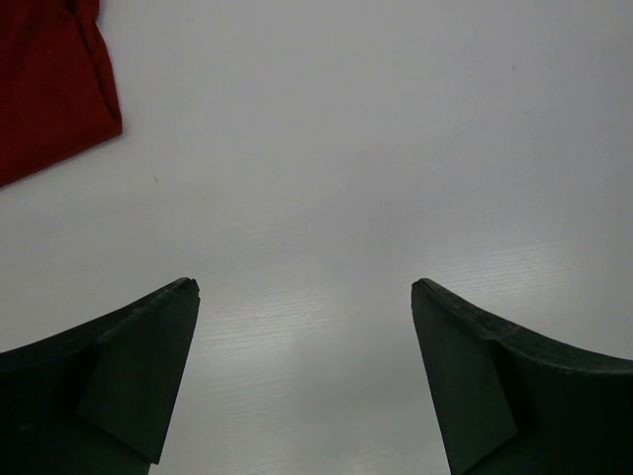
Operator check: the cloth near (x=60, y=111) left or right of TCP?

Left.

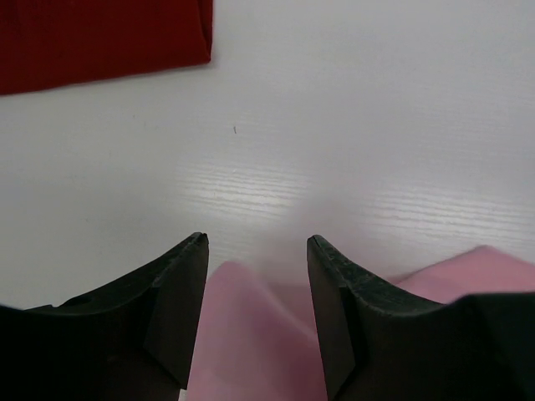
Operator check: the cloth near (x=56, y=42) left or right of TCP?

Left.

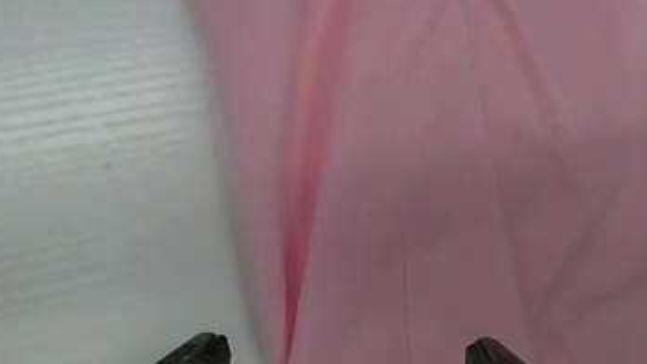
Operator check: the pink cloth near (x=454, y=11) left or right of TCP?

Right.

